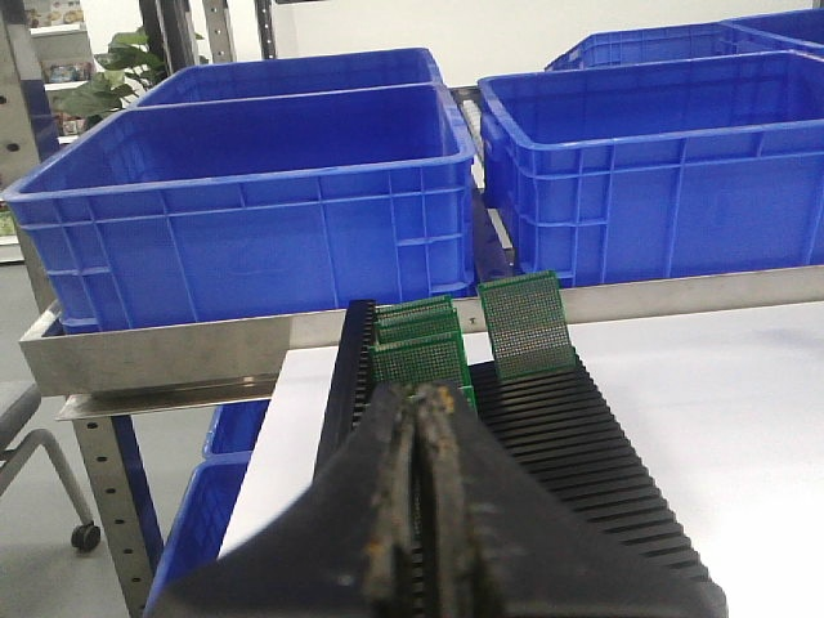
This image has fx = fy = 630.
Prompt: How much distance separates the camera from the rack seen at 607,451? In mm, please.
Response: Close to 378mm.

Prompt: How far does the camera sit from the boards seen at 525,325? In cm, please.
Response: The camera is 47.7cm from the boards seen at 525,325.

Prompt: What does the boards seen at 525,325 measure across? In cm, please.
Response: 5.9cm

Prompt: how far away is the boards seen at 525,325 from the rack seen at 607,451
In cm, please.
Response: Approximately 12.4cm.

